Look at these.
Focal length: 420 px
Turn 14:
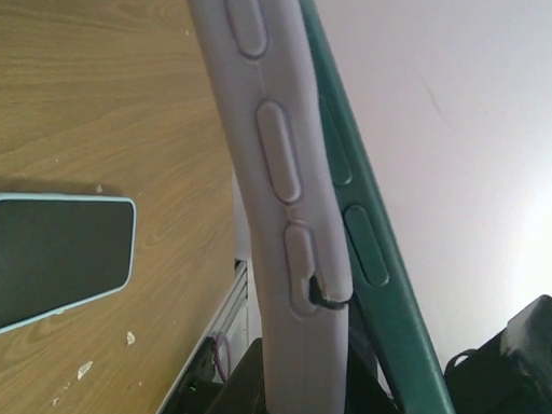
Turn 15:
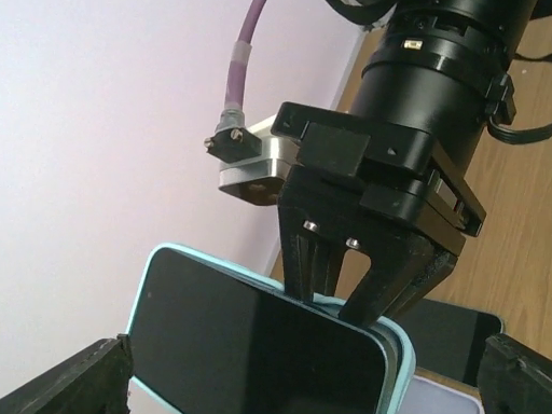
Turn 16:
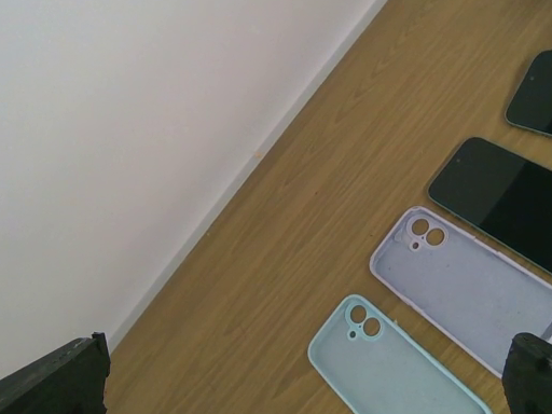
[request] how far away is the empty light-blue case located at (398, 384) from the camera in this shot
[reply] 33.3 centimeters
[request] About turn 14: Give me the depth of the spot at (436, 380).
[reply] 7.4 centimeters
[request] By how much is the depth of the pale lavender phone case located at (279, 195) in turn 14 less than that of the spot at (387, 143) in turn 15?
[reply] 8.0 centimeters
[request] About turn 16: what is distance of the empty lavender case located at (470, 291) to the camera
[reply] 32.7 centimeters
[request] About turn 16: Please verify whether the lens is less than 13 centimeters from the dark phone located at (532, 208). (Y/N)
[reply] N
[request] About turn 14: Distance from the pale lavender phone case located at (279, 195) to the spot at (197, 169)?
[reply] 48.9 centimeters
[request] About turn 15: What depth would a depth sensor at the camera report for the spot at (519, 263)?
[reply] 39.7 centimeters
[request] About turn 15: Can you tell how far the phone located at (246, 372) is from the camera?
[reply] 18.2 centimeters
